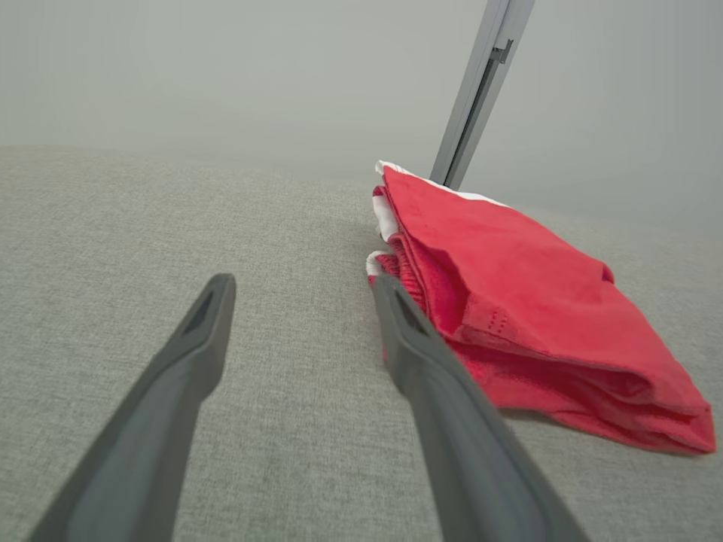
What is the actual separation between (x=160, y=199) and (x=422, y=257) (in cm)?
23.8

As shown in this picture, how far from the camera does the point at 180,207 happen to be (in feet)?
0.97

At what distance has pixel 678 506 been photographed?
0.18 metres

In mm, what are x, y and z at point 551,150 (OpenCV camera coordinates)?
(345, -221, 706)

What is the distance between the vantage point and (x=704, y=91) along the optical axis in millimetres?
645

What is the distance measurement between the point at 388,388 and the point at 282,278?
0.326ft

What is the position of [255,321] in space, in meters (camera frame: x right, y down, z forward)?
(-0.061, 0.029, 0.210)

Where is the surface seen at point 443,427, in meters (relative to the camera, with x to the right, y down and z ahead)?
(0.015, 0.028, 0.069)

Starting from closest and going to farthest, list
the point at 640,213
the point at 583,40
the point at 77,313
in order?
the point at 77,313 < the point at 583,40 < the point at 640,213

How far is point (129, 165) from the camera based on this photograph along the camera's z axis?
35.4 cm

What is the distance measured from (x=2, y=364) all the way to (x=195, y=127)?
0.59 meters

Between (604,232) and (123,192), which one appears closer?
(123,192)

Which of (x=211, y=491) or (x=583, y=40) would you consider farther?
(x=583, y=40)

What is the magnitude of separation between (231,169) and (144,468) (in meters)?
0.37

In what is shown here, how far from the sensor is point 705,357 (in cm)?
26.3

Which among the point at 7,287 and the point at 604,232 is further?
the point at 604,232

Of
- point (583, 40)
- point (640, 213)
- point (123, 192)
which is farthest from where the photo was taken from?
point (640, 213)

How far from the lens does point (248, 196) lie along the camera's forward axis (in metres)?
0.33

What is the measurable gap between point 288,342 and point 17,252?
196 millimetres

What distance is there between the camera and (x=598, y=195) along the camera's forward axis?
2.493 feet

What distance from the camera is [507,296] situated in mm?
185

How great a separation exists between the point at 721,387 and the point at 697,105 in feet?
2.13

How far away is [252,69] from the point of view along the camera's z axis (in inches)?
23.22
